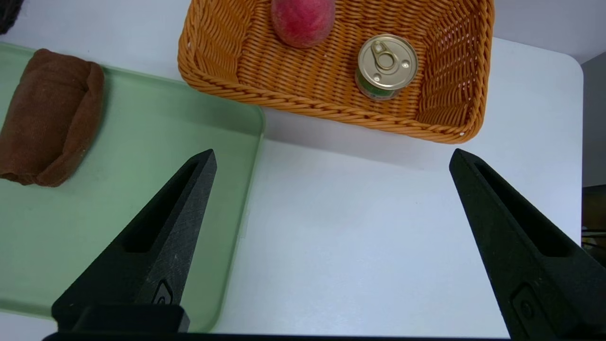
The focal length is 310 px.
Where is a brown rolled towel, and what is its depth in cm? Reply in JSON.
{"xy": [47, 118], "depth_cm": 28.3}
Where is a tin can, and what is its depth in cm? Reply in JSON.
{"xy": [387, 64], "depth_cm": 33.8}
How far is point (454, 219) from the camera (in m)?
0.363
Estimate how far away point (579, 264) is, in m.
0.069
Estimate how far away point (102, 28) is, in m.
0.368
